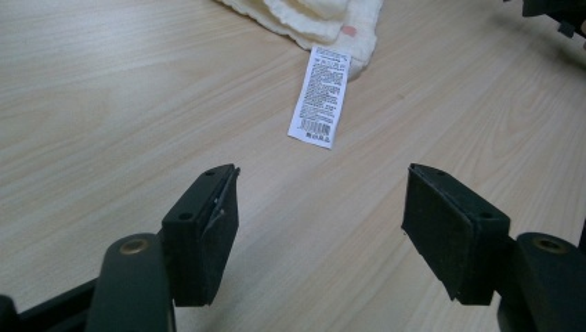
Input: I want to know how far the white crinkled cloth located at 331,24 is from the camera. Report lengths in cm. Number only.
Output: 25.9
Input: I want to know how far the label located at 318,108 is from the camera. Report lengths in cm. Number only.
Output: 19.8
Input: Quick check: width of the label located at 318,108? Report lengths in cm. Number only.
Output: 2.9
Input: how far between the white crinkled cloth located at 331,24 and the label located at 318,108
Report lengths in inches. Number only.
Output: 4.2
